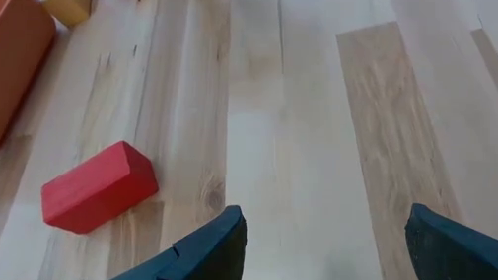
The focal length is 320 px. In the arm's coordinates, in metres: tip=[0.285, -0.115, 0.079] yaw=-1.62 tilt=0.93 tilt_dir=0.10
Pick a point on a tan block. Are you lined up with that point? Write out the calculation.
Tan block: pixel (66, 1)
Where the gripper would land if it went straight down: (341, 274)
Error right in the image ~ -0.251 m
Error up in the image ~ 0.268 m
Image right, in the arm's axes = (cos(yaw), sin(yaw)) = (cos(-1.62), sin(-1.62)) = (-0.049, -0.999)
Image up, in the arm's axes = (-sin(yaw), cos(yaw)) = (0.999, -0.049)
Move = error right * image right + error up * image up = -0.251 * (-0.049, -0.999) + 0.268 * (0.999, -0.049) = (0.280, 0.238) m
New position = tip + move = (0.285, -0.115) + (0.280, 0.238) = (0.565, 0.123) m
Length of the move = sqrt(0.280**2 + 0.238**2) = 0.367 m
Lined up (within 0.02 m)? 0.367 >= 0.02, so no
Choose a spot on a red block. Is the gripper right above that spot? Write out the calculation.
Red block: pixel (90, 194)
Where the gripper would land if it went straight down: (341, 274)
Error right in the image ~ -0.148 m
Error up in the image ~ 0.048 m
Image right, in the arm's axes = (cos(yaw), sin(yaw)) = (cos(-1.62), sin(-1.62)) = (-0.049, -0.999)
Image up, in the arm's axes = (-sin(yaw), cos(yaw)) = (0.999, -0.049)
Move = error right * image right + error up * image up = -0.148 * (-0.049, -0.999) + 0.048 * (0.999, -0.049) = (0.055, 0.145) m
New position = tip + move = (0.285, -0.115) + (0.055, 0.145) = (0.340, 0.030) m
Length of the move = sqrt(0.055**2 + 0.145**2) = 0.155 m
Lined up (within 0.02 m)? 0.155 >= 0.02, so no
